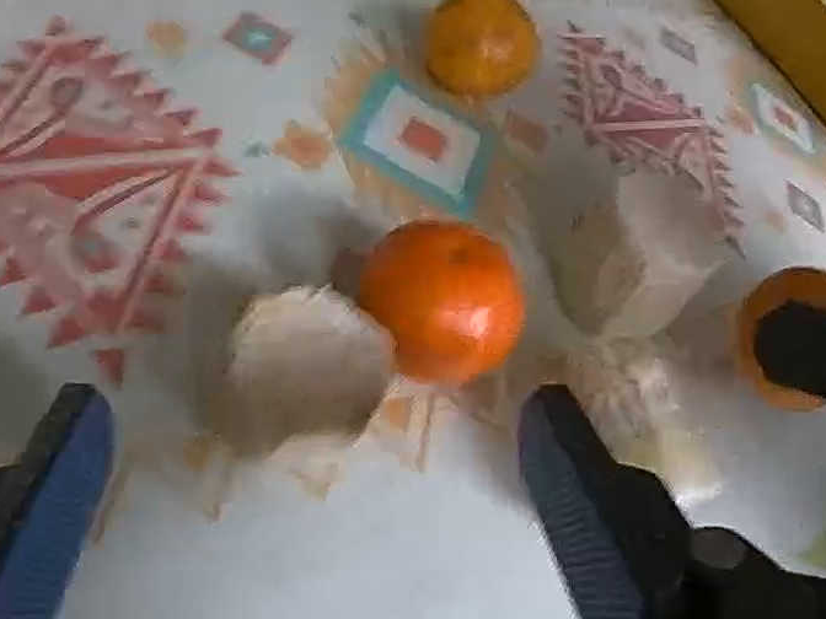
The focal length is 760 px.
Width-wise, the orange near (440, 283) comes in at 27 mm.
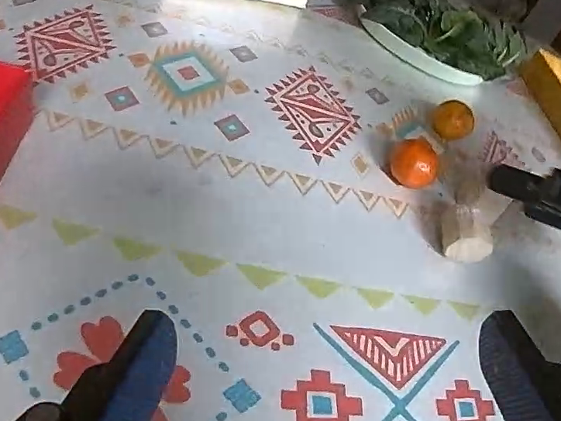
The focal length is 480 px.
Width-wise, the yellow-orange round fruit near (415, 160) comes in at 32 mm.
